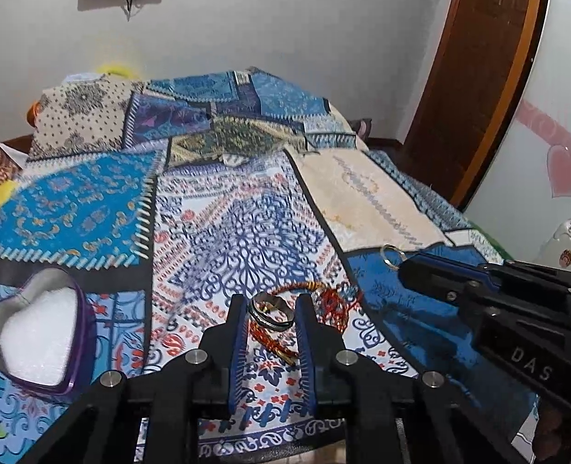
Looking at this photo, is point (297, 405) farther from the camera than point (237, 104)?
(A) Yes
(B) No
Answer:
(B)
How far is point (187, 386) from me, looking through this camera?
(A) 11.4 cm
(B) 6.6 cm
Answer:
(B)
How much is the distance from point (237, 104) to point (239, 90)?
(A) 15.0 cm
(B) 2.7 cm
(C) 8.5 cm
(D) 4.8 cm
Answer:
(C)
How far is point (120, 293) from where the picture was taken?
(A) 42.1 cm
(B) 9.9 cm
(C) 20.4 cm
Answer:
(C)
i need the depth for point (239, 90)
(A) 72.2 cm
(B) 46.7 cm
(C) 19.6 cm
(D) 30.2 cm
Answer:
(A)
